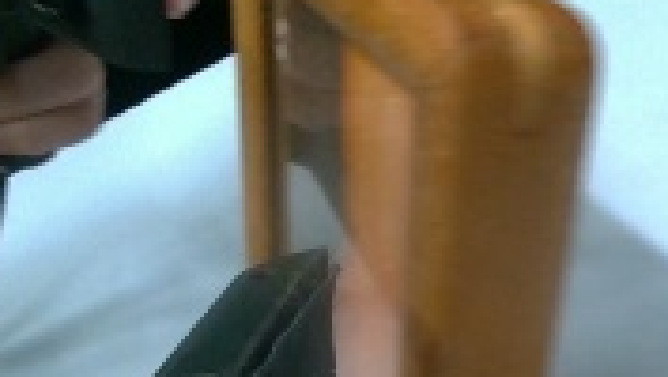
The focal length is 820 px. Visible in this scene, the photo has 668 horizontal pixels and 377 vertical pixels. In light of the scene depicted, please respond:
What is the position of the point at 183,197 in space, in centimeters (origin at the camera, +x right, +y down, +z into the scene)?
(-7.6, 0.6, 45.1)

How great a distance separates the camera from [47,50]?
0.281m

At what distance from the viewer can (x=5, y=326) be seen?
1.382 feet

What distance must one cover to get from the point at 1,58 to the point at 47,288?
187 millimetres

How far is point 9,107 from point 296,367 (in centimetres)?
22.7

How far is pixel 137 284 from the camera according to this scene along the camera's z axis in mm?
403

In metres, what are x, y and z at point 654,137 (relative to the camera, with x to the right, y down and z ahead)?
(0.131, -0.022, 0.324)

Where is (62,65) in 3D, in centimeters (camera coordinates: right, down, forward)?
(-8.3, -3.8, 28.2)

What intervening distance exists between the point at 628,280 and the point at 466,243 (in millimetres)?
202

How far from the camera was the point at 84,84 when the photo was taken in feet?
0.941

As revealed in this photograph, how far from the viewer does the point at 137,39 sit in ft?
0.648

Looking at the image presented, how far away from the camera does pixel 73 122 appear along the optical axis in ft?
0.965

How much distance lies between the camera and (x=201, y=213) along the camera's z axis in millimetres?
430

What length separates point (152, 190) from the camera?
474mm

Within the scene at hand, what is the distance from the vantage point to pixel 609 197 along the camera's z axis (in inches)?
12.08
